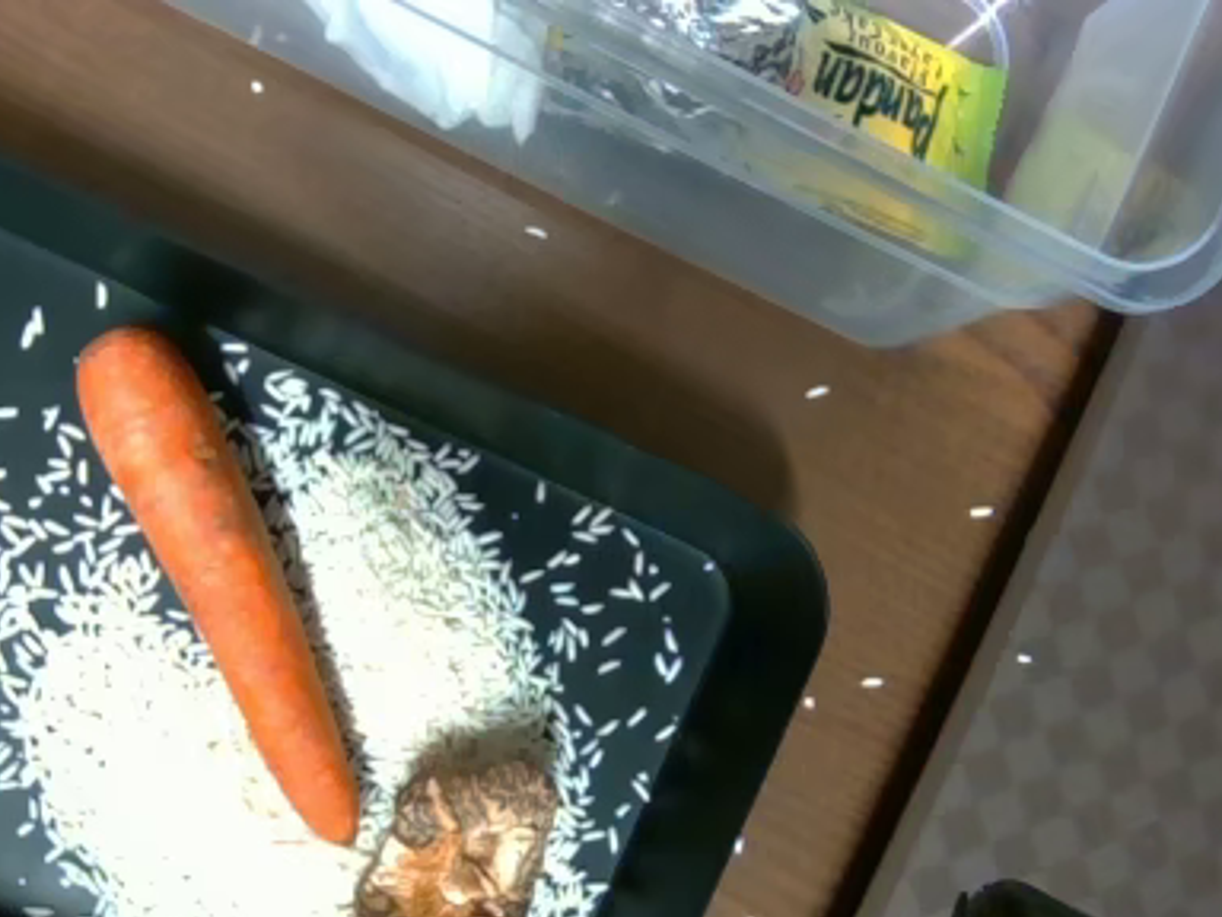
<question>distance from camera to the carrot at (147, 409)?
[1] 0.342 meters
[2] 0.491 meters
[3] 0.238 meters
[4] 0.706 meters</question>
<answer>[3]</answer>
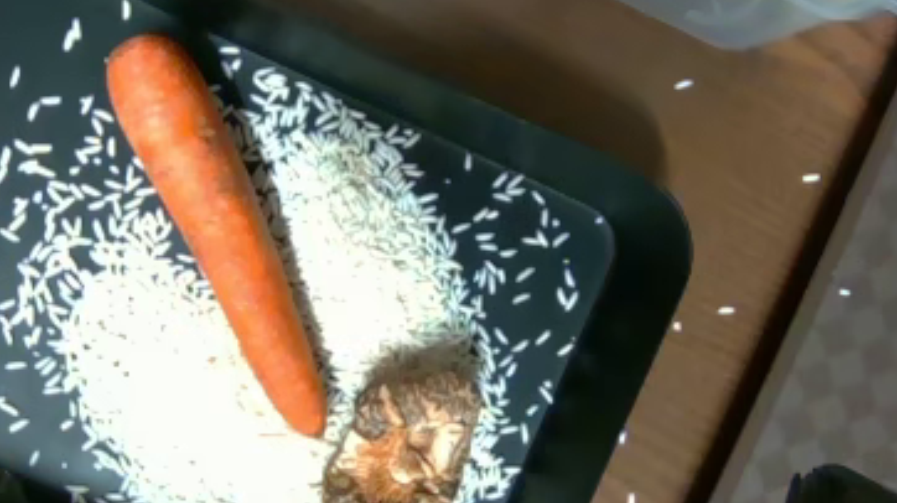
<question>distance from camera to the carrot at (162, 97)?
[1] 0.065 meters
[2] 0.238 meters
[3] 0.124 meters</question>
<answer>[2]</answer>
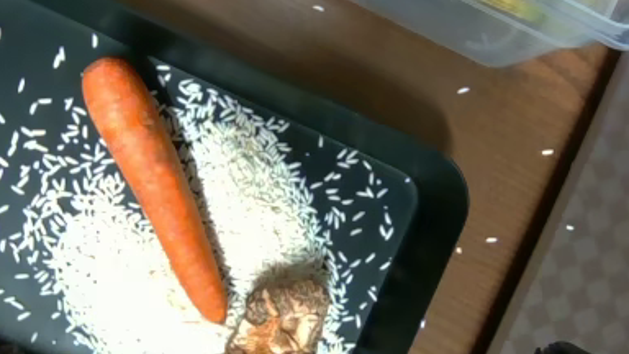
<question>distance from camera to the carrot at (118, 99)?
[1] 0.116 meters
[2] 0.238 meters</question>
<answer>[2]</answer>
